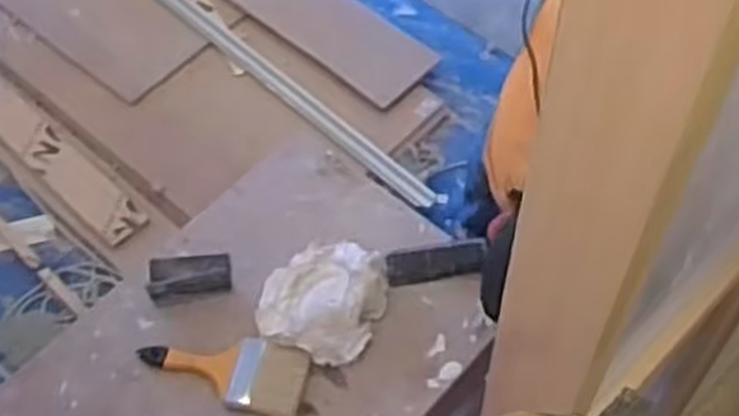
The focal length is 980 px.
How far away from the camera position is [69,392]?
134.7 centimetres

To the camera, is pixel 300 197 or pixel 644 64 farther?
pixel 300 197

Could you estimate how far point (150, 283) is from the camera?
1.402 meters

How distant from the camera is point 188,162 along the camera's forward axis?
7.432 ft

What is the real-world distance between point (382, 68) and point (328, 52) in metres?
0.147

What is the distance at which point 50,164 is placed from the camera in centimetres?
226.4

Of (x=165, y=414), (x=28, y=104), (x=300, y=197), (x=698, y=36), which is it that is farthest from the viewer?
(x=28, y=104)

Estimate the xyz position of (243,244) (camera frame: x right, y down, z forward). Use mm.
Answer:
(-186, 54, 1454)

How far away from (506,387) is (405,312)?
0.724 m

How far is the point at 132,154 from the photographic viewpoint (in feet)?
7.426

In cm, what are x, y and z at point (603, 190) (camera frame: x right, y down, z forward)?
(11.2, -0.9, 46.4)

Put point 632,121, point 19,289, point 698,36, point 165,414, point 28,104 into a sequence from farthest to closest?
point 28,104 → point 19,289 → point 165,414 → point 632,121 → point 698,36

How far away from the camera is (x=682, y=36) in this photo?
1.191ft

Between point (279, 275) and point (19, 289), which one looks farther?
point (19, 289)

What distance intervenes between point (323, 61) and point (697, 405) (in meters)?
1.171

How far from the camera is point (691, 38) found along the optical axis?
36.1 cm

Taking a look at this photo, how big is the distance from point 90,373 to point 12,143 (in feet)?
3.654

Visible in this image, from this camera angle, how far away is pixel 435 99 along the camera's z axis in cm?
234.1

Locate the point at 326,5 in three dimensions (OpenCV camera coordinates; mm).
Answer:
(-112, -528, 2556)

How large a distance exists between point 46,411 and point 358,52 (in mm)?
1354

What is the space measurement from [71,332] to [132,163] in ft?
2.990

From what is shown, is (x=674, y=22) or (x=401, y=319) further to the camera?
(x=401, y=319)

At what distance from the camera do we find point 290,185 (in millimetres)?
1523
